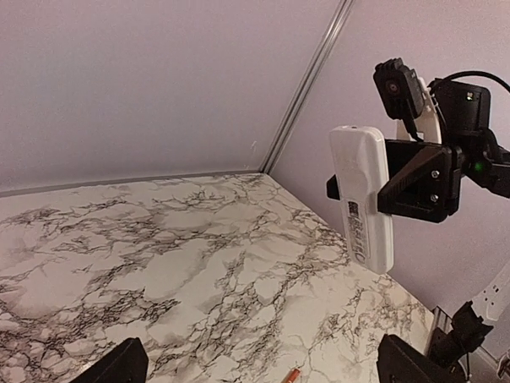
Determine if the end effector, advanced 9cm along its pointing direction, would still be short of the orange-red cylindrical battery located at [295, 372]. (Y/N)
Y
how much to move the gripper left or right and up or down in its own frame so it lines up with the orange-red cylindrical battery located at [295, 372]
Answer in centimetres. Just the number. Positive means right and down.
[5.2, 27.5]
